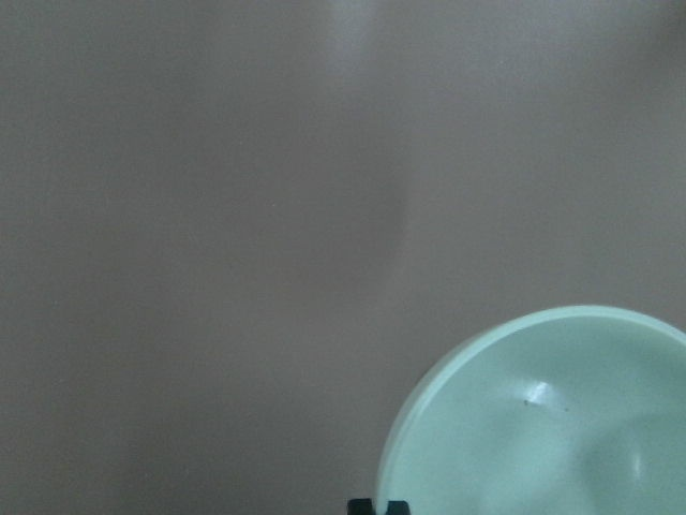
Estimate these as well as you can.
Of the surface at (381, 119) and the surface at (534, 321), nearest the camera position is the surface at (534, 321).
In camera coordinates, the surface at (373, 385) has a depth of 33.9 centimeters.
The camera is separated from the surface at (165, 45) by 32.0 centimeters.
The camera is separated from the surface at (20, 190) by 30.9 centimeters.
